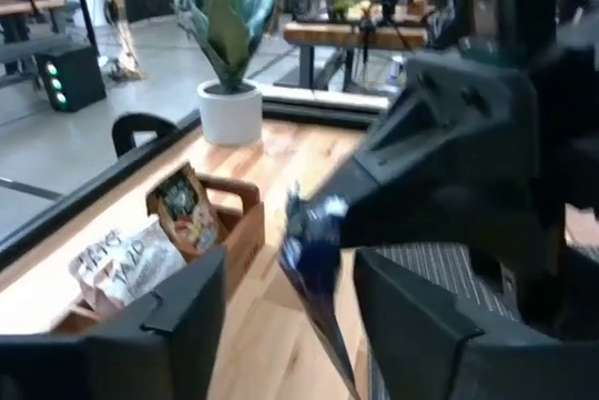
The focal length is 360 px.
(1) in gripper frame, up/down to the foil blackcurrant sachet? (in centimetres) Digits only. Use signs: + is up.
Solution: +0.7
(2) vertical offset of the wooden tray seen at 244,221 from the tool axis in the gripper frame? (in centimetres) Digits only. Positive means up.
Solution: -6.8
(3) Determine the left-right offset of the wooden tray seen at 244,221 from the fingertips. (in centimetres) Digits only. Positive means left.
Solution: +3.0
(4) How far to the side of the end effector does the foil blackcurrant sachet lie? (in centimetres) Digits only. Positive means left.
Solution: -0.3
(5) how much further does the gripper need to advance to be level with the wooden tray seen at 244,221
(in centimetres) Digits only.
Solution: 19.6
